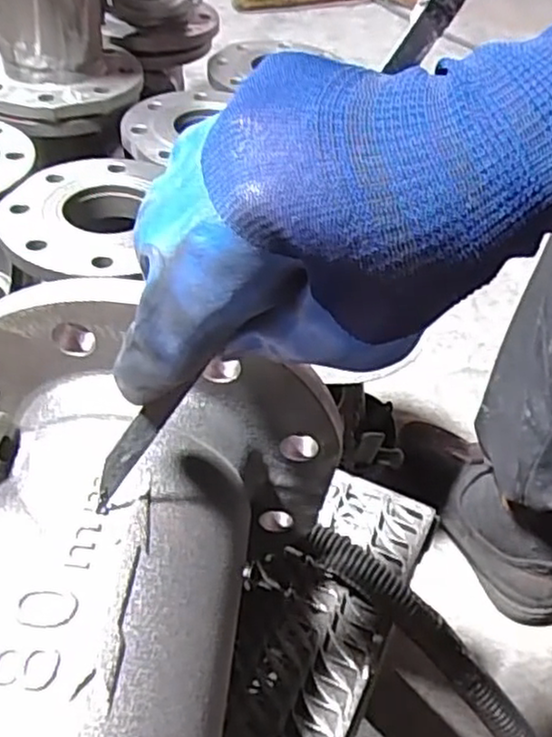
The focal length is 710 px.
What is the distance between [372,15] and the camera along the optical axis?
1.858 metres

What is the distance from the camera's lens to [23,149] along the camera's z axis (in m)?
0.712

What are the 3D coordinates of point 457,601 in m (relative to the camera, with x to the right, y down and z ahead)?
(0.166, 0.212, 0.644)

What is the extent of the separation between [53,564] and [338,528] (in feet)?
0.778

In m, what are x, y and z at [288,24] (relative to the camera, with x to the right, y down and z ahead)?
(0.033, -0.871, 1.762)

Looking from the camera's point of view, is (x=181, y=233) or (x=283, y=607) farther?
(x=283, y=607)

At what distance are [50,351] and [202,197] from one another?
5.57 inches

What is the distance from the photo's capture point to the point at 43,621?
0.749 feet

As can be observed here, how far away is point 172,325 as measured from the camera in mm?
201

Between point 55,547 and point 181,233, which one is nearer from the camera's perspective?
point 181,233

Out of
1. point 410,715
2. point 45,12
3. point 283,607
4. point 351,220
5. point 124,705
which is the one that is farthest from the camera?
point 45,12

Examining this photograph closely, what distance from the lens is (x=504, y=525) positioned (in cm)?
59.0

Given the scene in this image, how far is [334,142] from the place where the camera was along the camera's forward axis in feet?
0.583

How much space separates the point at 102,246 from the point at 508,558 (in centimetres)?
43.9

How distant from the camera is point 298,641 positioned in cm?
39.4

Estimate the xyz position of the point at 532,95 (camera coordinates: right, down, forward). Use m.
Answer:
(0.068, -0.073, 0.184)

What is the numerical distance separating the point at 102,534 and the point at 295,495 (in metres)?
0.125

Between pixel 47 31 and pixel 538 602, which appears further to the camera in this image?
pixel 47 31

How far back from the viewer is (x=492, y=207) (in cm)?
18.0

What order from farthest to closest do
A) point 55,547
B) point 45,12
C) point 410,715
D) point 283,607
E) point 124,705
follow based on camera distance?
point 45,12
point 410,715
point 283,607
point 55,547
point 124,705

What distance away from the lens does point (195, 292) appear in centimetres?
19.1

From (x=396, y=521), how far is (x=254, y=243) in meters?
0.311

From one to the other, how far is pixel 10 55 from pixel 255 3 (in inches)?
47.31
